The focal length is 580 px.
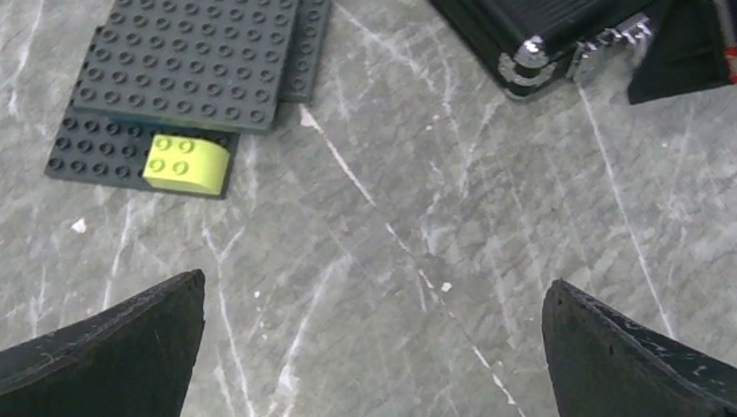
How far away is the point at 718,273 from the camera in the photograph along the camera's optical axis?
1.294 feet

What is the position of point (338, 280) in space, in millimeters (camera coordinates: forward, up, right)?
(397, -49, -20)

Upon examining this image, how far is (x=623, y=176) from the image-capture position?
16.61 inches

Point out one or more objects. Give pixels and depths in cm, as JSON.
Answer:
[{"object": "lime brick", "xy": [186, 163], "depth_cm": 39.5}]

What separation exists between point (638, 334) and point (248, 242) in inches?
13.15

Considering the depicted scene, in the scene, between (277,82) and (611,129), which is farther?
(611,129)

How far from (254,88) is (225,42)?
0.04m

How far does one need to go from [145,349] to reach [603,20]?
388 millimetres

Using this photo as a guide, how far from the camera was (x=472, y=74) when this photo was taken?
453mm

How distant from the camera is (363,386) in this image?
373 millimetres

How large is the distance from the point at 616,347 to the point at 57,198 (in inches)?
16.50

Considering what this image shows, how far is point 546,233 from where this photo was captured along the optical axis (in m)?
0.41

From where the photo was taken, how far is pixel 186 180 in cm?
39.3

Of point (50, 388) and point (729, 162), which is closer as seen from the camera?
point (50, 388)

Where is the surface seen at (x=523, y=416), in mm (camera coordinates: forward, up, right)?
(364, -133, 100)

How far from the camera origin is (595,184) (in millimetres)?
420

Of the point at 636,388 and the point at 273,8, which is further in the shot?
the point at 273,8

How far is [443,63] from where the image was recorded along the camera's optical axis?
0.46 m
